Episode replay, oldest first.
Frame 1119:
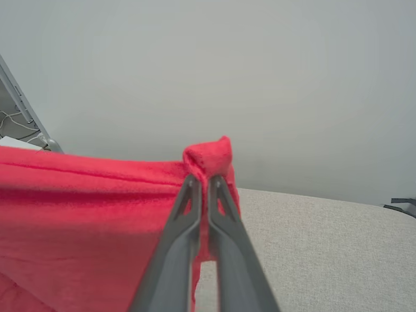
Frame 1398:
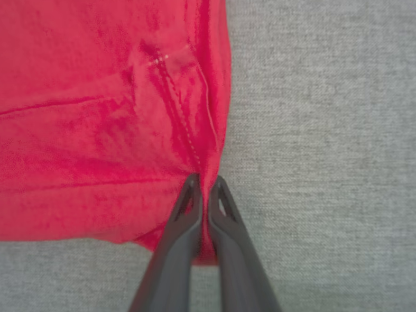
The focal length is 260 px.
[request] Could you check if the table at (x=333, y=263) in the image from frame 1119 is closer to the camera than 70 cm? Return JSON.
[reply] {"value": true}
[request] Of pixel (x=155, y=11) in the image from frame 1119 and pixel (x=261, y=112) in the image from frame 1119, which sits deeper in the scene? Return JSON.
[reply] {"value": "pixel (x=261, y=112) in the image from frame 1119"}
